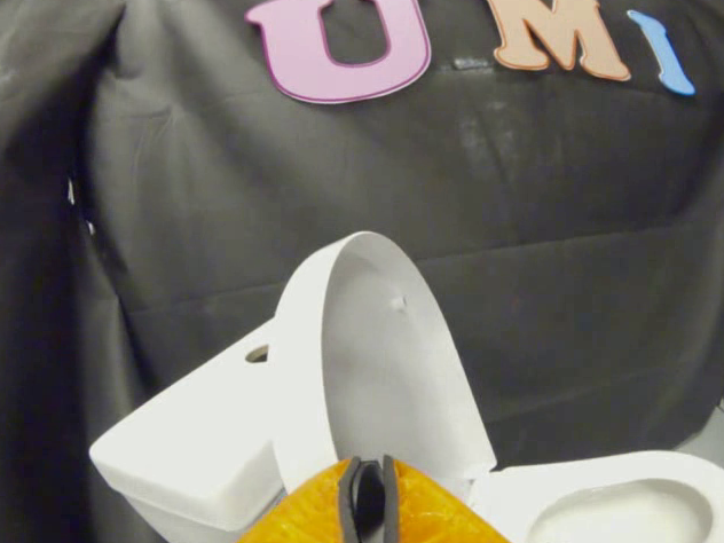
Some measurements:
At what distance from the camera does the surface at x=604, y=372 appear? Give it in millimetres.

Looking through the camera, the surface at x=604, y=372 is about 672 mm away.

Find the tank. Give the pixel, then the depth in millimetres.

x=190, y=453, 156 mm

